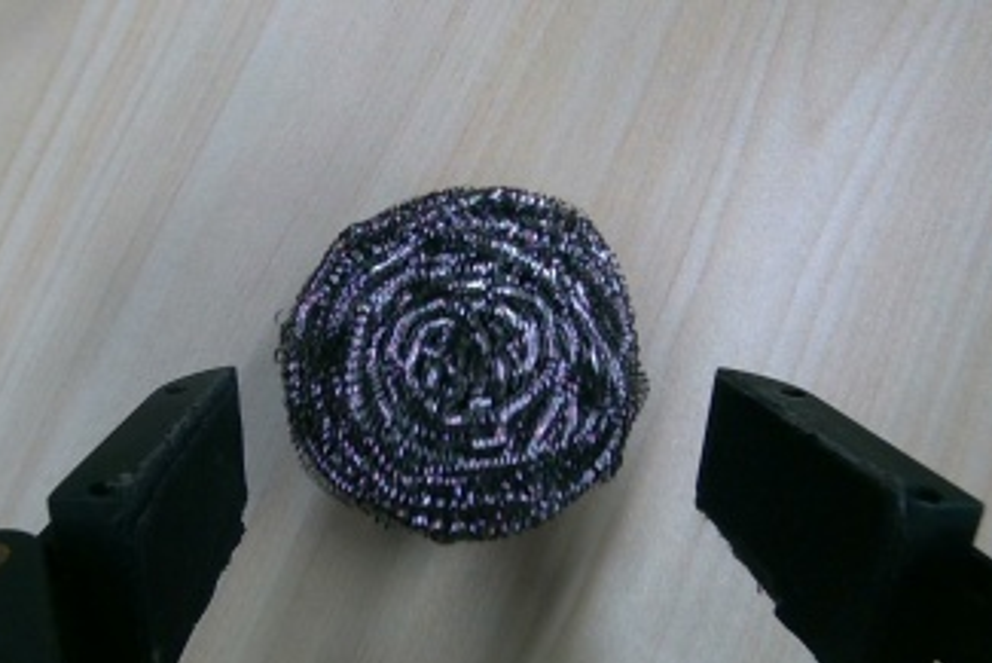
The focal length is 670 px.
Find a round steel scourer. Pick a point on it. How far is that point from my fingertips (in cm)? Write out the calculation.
Where the fingertips would meet: at (471, 411), depth ≈ 11.4 cm
Round steel scourer: at (465, 386), depth ≈ 9.7 cm
Forward = object depth − fingertip depth = 9.7 − 11.4 = -1.7 cm
Right of the fingertips ≈ -0.2 cm
Down from the fingertips ≈ -0.5 cm
Distance = √(forward² + right² + down²) = √((-1.7)² + (-0.2)² + (-0.5)²) = 1.8 cm
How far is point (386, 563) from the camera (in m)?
0.133
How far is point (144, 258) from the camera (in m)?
0.141
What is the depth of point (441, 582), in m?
0.132
